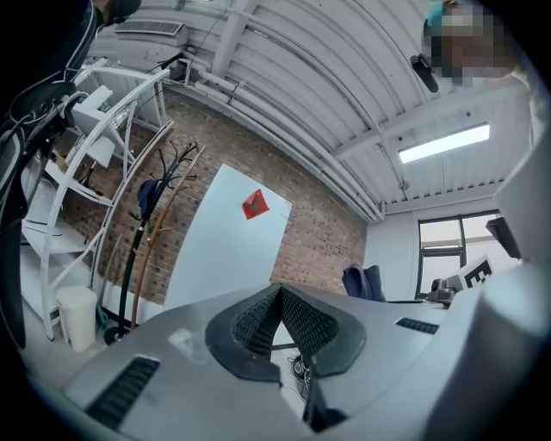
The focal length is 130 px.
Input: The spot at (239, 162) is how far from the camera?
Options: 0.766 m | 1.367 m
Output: 1.367 m
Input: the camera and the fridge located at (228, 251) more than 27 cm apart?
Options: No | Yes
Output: Yes
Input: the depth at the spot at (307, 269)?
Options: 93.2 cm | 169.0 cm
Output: 169.0 cm
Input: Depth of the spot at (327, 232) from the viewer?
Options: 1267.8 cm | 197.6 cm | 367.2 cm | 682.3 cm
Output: 197.6 cm
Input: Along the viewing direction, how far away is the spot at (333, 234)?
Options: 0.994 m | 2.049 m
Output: 2.049 m
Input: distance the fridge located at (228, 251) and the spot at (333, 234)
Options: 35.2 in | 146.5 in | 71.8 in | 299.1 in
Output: 71.8 in
